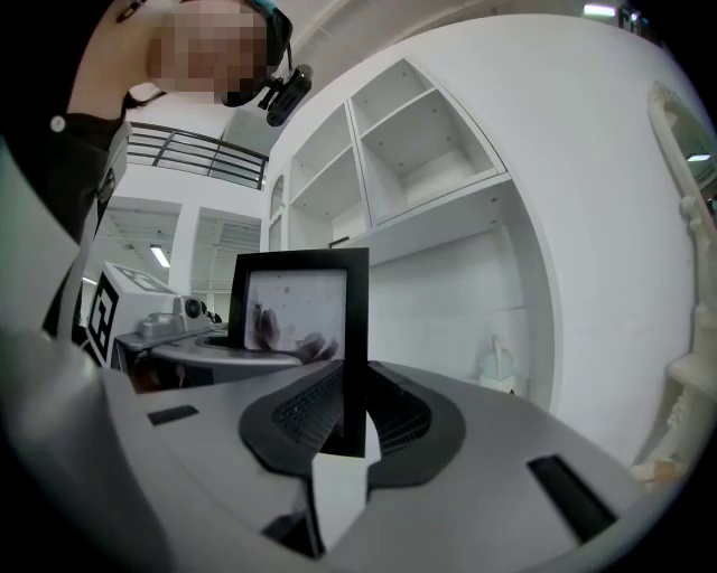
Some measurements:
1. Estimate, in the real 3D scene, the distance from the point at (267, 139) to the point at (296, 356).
Measured point to point, the point at (267, 139) and the point at (296, 356) are 325.9 cm apart.
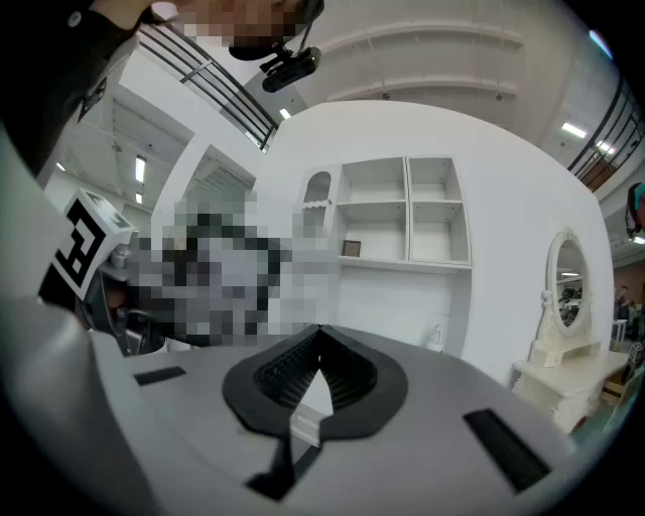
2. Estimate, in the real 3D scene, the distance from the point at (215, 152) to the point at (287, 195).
Measured point to point, the point at (215, 152) and the point at (287, 195) are 113.6 cm apart.
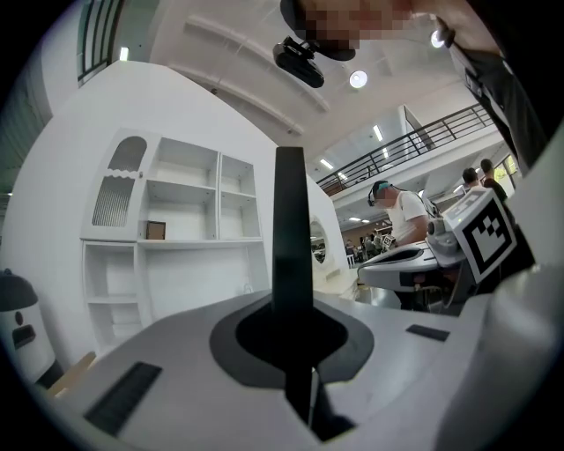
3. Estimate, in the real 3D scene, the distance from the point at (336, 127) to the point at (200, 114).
Measured point to point, the point at (336, 127) and the point at (200, 114) are 481.5 cm apart.
